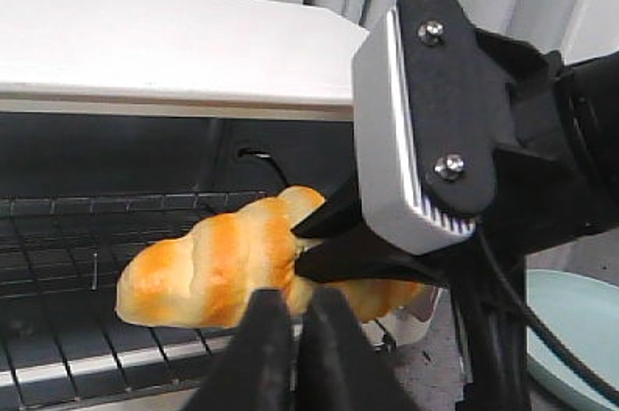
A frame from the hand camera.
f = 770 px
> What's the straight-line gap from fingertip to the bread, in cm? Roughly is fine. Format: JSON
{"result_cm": 22}
